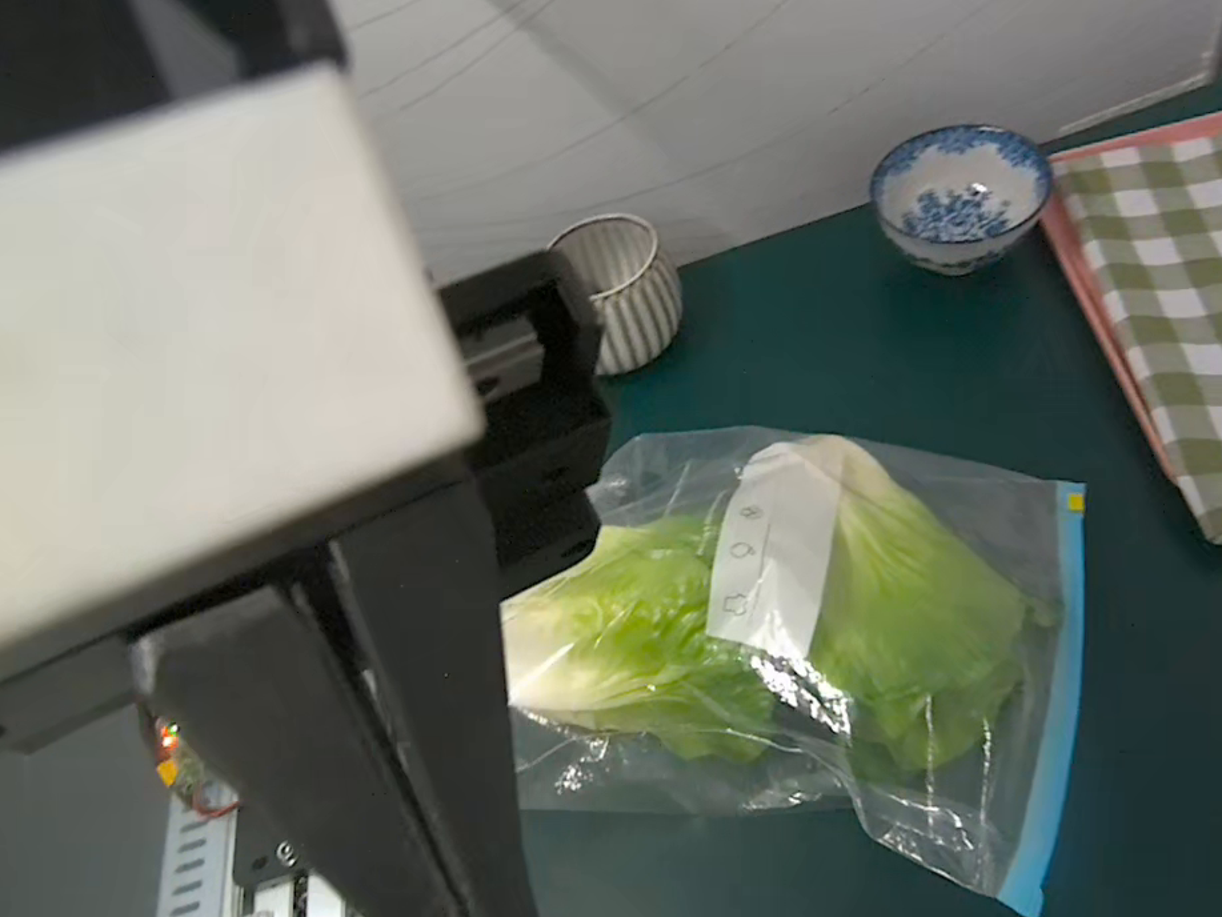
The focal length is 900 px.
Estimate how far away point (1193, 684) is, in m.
0.467
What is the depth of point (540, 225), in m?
0.710
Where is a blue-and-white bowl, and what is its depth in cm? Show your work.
Position in the image: (964, 181)
Opposite edges: (885, 232), (1041, 154)
Span in pixels = sqrt((1041 - 885)^2 + (232 - 154)^2) = 174 px
Actual span ≈ 12.0 cm
Depth = focal length * actual span / span in pixels = 900 * 12.0 / 174 = 62.1 cm
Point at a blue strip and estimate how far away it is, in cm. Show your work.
Position in the image: (1053, 771)
Opposite edges: (1022, 915), (1082, 513)
Span in pixels = sqrt((1082 - 1022)^2 + (915 - 513)^2) = 406 px
Actual span ≈ 21.8 cm
Depth = focal length * actual span / span in pixels = 900 * 21.8 / 406 = 48.3 cm
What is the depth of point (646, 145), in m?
0.676
